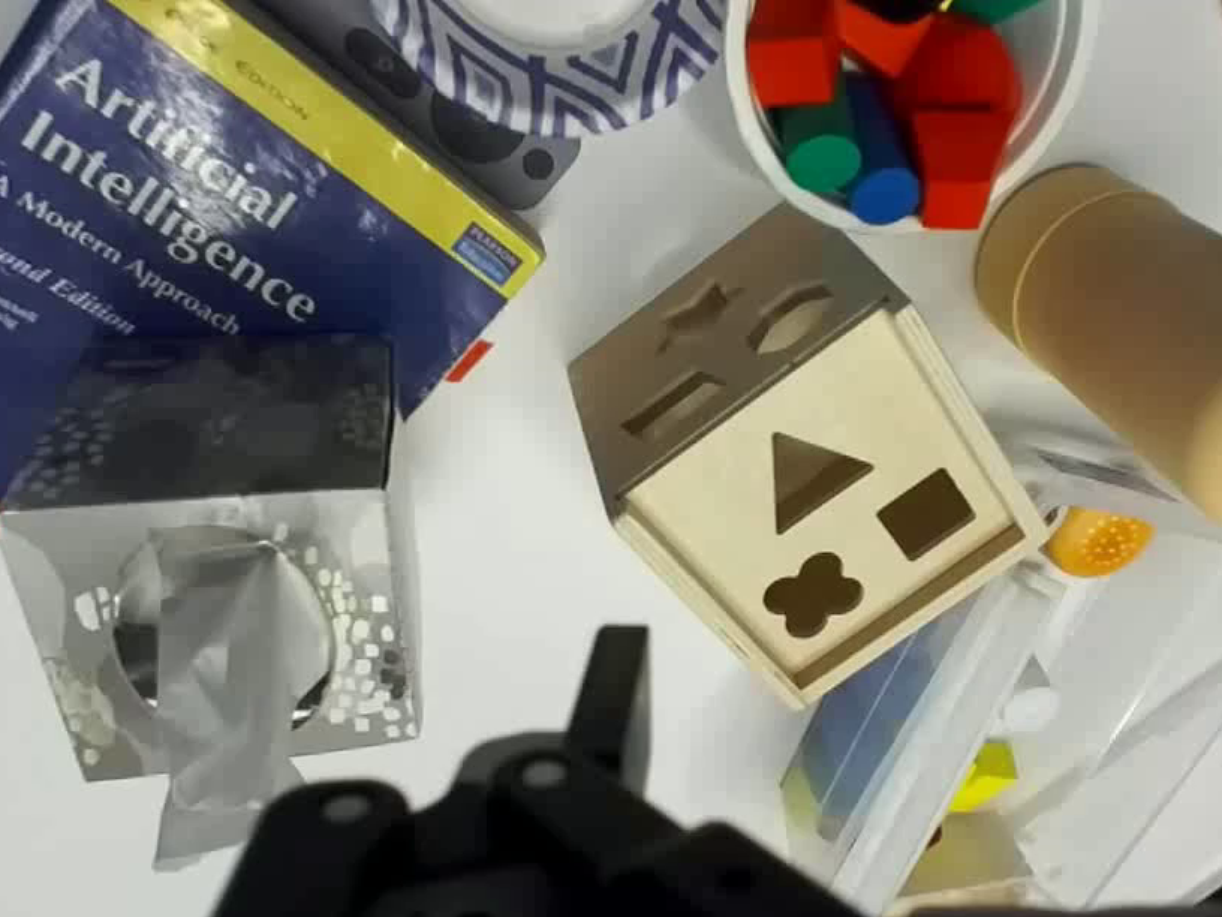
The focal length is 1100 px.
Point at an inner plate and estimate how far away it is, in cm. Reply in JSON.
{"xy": [563, 84], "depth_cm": 44.4}
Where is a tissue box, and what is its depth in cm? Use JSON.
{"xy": [223, 436], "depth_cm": 36.9}
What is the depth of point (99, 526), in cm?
33.6
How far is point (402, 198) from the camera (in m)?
0.427
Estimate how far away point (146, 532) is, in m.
0.340
